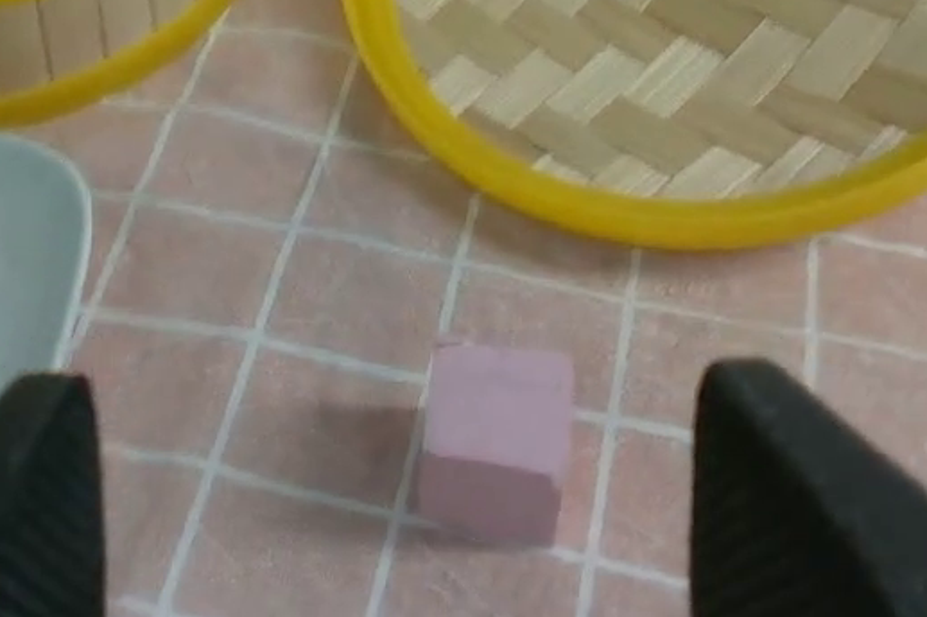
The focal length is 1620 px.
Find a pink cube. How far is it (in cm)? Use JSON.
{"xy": [495, 420], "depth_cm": 38.5}
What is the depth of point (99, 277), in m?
0.460
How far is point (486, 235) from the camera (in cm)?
46.9
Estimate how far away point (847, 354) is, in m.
0.437
